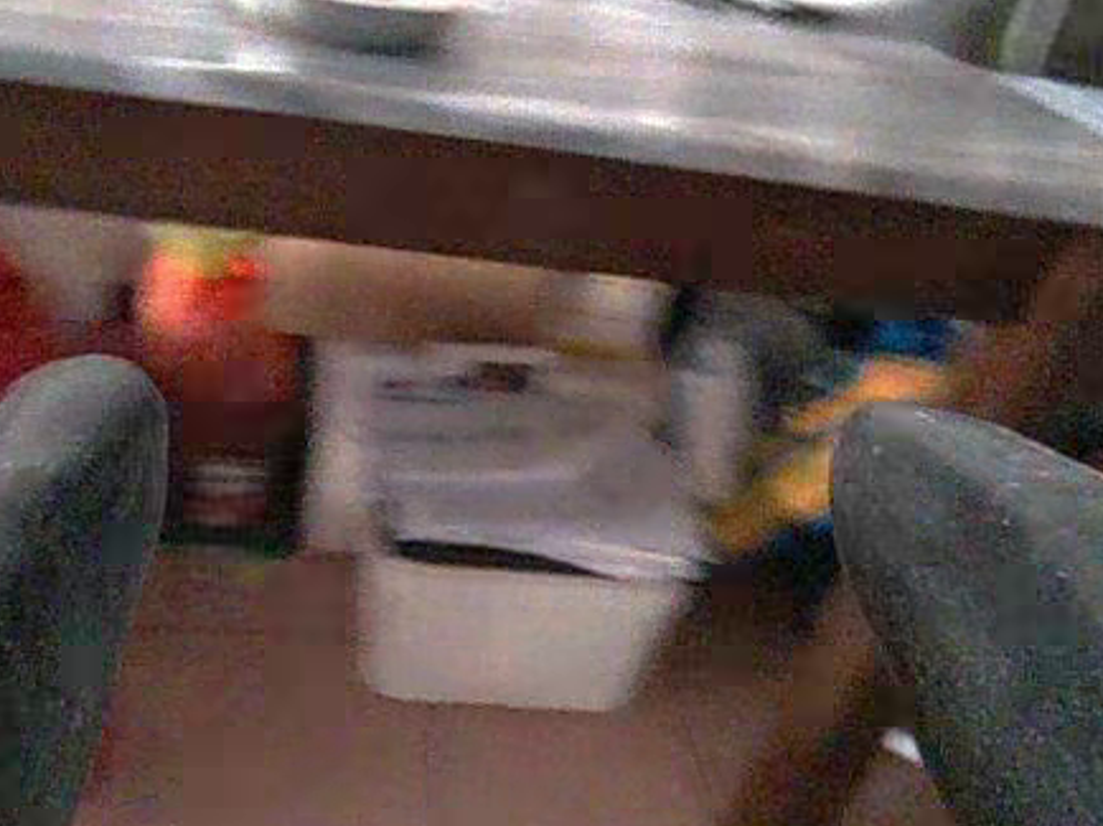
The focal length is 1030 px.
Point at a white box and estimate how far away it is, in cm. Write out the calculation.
Position in the image: (517, 606)
Edge pixels: (356, 622), (654, 653)
Size in pixels = √((654 - 356)² + (653 - 622)²) = 300 px
Physical size ≈ 29.7 cm
Distance from the camera = focal length · physical size / size in pixels = 1030 · 29.7 / 300 = 102.0 cm
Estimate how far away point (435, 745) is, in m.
1.022
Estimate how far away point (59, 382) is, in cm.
9.1
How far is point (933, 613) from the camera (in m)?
0.084
